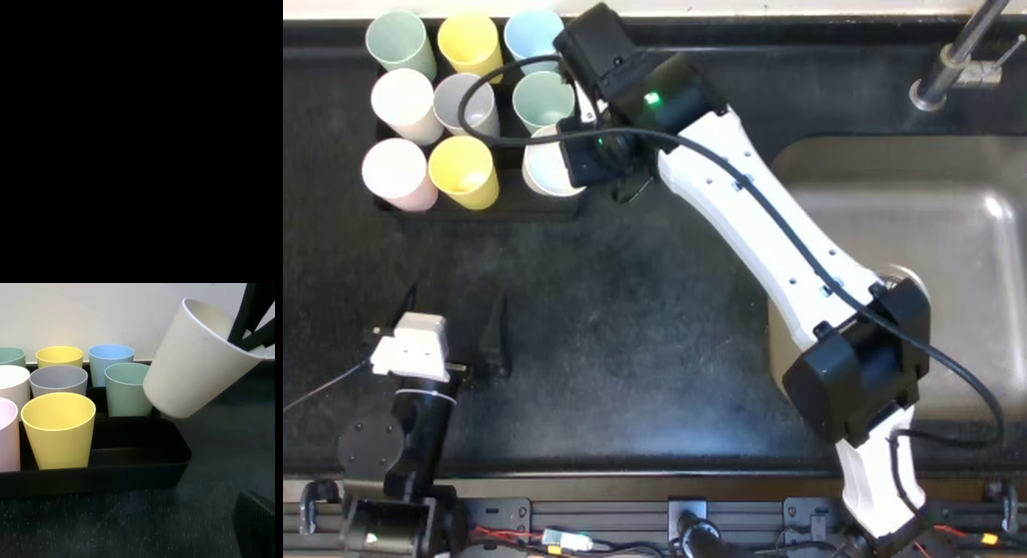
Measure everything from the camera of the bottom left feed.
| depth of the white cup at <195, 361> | 19.7 cm. |
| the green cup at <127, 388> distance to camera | 31.4 cm. |
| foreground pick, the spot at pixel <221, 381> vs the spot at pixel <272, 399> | The spot at pixel <221, 381>. |
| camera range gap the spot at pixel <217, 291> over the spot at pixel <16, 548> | 24.9 cm. |
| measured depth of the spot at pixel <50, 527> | 23.9 cm. |
